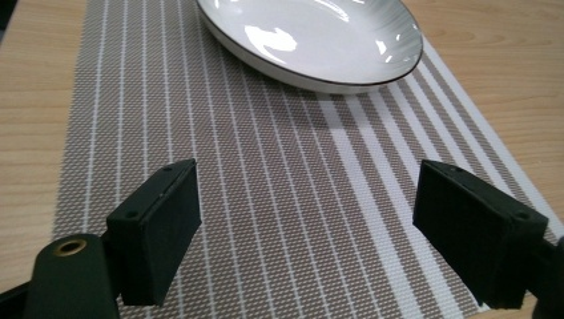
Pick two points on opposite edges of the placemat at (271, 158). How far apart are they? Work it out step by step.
Actual size ≈ 30.0 cm
Endpoints: (64, 158), (512, 158)
Size in the image = 512 − 64 = 448 px
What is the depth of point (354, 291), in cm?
14.1
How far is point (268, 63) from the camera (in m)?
0.17
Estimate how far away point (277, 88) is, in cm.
20.3
